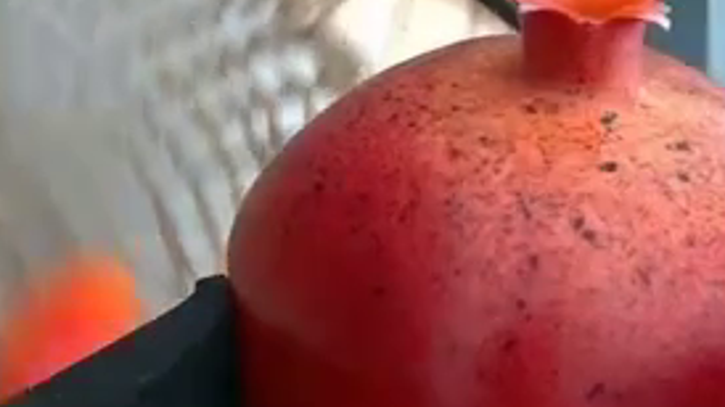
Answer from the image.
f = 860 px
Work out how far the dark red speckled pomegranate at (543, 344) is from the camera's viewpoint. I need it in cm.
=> 7.8 cm
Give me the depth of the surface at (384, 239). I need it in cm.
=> 8.4 cm
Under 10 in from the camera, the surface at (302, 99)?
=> no
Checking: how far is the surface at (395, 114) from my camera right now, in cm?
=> 9.1 cm
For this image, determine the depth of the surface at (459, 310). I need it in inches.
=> 3.2 in
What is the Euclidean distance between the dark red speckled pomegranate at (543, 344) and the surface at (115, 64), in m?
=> 0.445 m
